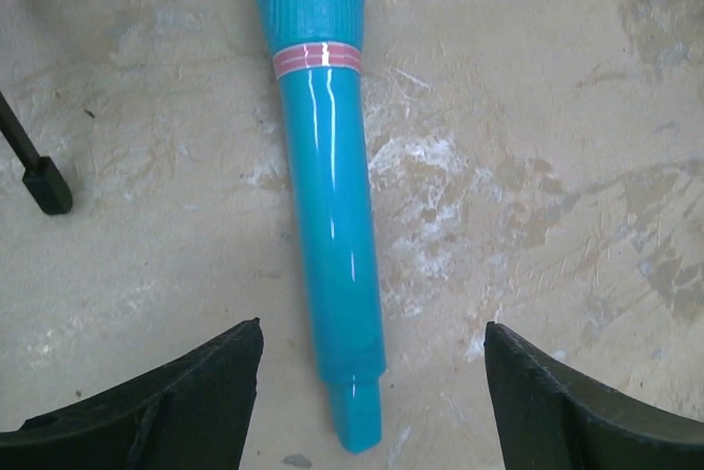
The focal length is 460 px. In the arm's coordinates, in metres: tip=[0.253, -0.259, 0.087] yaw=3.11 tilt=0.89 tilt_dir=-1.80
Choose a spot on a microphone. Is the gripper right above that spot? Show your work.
Microphone: pixel (333, 244)
Spot straight below the gripper: (350, 317)
Gap right in the picture ≈ -0.008 m
Gap up in the picture ≈ 0.031 m
Picture right, in the arm's axes = (cos(yaw), sin(yaw)) = (cos(3.11), sin(3.11)) = (-1.000, 0.032)
Picture up, in the arm's axes = (-sin(yaw), cos(yaw)) = (-0.032, -1.000)
Move = gap right * picture right + gap up * picture up = -0.008 * (-1.000, 0.032) + 0.031 * (-0.032, -1.000) = (0.007, -0.031) m
Goal = tip + move = (0.253, -0.259) + (0.007, -0.031) = (0.260, -0.290) m
Length of the move = sqrt(0.007^2 + (-0.031)^2) = 0.032 m
Lined up (within 0.02 m)? 0.032 >= 0.02, so no
